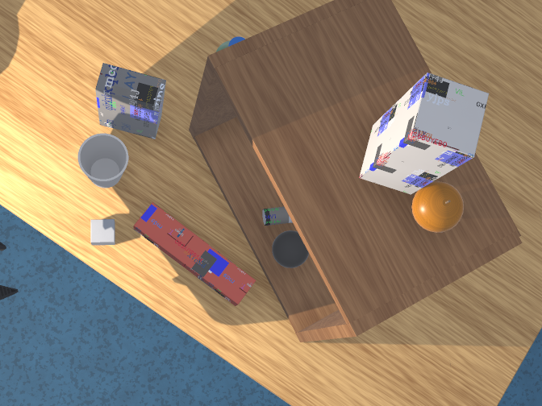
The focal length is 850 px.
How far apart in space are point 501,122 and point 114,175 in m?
0.65

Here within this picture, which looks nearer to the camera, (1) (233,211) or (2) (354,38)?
(2) (354,38)

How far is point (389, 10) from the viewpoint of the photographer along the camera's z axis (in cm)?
105.9

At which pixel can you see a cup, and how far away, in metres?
(103, 159), 1.300 metres

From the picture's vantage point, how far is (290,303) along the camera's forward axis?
129.4 centimetres

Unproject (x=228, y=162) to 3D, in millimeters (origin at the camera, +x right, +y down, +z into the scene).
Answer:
(-66, -63, 1318)

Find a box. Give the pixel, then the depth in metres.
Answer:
(424, 134), 0.824 metres

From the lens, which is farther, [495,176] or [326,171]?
[495,176]

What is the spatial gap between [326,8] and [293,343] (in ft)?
1.72

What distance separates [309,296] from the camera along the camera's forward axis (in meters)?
1.30

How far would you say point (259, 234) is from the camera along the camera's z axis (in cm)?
130.5

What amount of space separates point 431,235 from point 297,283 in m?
0.34

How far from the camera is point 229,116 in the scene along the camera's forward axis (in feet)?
4.28

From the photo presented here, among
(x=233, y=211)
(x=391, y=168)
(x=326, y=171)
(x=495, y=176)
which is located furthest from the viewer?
(x=495, y=176)

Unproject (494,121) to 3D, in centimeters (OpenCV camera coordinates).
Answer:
(37.9, -13.9, 142.3)

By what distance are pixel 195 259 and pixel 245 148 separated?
19.6 centimetres

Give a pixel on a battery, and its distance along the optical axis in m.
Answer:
(276, 216), 1.288 m

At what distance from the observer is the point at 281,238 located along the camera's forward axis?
1.26 m

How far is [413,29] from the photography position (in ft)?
4.69

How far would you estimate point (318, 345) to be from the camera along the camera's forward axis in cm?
130.6
